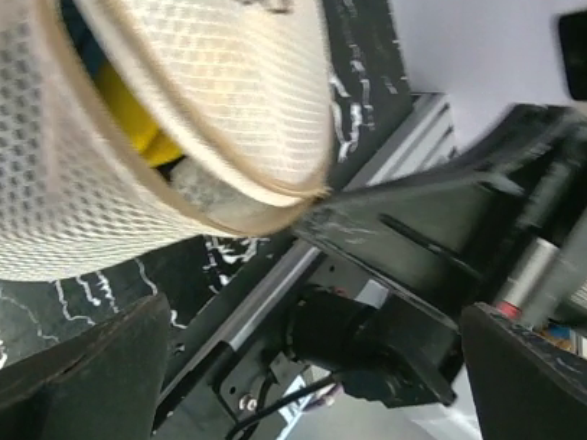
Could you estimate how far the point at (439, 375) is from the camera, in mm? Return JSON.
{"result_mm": 380}

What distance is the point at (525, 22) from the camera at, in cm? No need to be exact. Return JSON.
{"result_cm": 53}

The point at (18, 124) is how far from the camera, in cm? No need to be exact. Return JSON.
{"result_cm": 16}

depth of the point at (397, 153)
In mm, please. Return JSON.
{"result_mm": 580}

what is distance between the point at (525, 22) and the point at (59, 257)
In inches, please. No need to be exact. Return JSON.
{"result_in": 19}

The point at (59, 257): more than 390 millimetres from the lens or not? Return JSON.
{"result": false}

